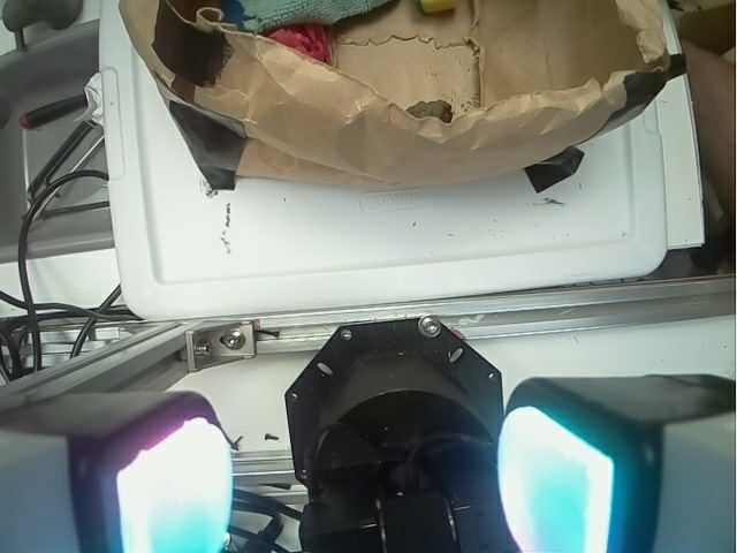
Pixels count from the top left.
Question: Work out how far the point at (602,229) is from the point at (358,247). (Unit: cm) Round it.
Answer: 18

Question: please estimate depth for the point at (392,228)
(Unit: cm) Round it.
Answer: 28

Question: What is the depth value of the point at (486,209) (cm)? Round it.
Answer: 28

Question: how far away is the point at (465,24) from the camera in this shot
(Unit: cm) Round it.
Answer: 26

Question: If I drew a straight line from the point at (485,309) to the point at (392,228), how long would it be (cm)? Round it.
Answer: 9

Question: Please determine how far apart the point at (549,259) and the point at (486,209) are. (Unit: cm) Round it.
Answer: 6

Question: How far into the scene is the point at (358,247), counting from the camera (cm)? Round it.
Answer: 29

